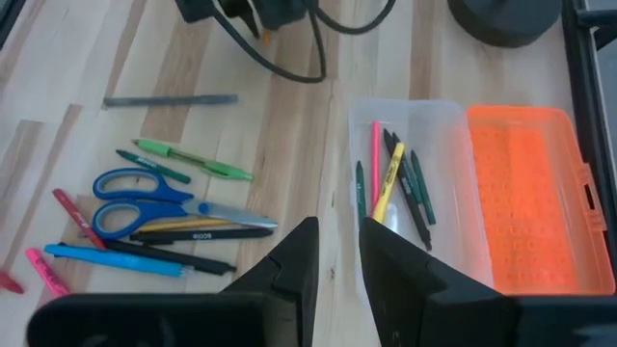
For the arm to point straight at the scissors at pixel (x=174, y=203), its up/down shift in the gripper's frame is 9 centimetres down.
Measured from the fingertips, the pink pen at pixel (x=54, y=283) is 33 centimetres away.
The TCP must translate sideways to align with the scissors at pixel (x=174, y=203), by 15 centimetres to the left.
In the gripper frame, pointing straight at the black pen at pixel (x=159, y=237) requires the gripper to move down.
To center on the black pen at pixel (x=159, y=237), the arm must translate left.
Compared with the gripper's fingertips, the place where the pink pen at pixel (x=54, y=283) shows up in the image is lower.
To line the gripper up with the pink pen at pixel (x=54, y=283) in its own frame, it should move 25 centimetres to the left and 14 centimetres down.
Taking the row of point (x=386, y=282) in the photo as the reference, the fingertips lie above it.
